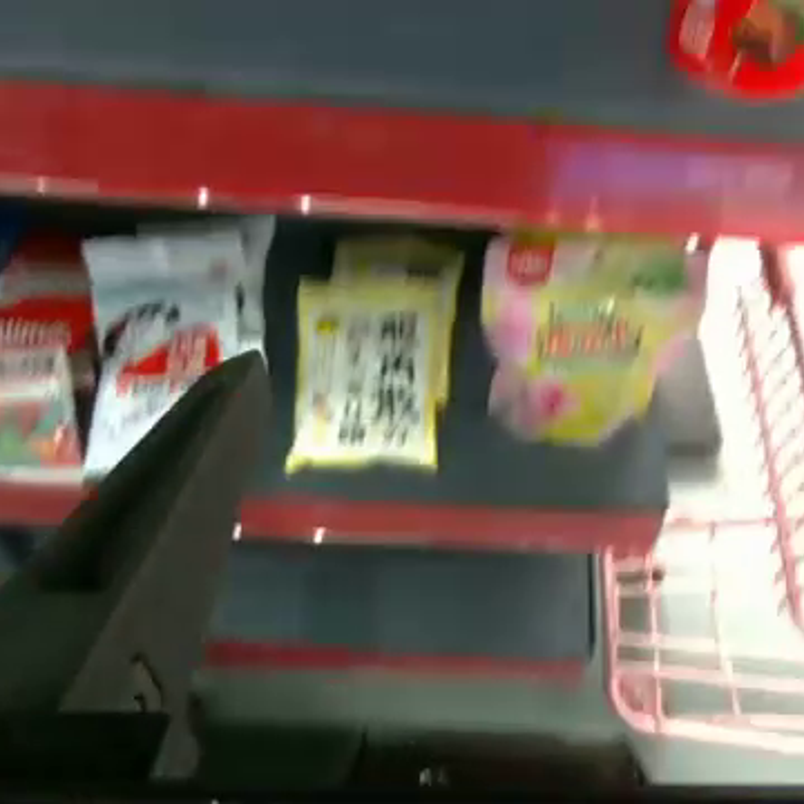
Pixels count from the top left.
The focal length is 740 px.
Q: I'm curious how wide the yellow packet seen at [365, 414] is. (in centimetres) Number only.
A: 12.3
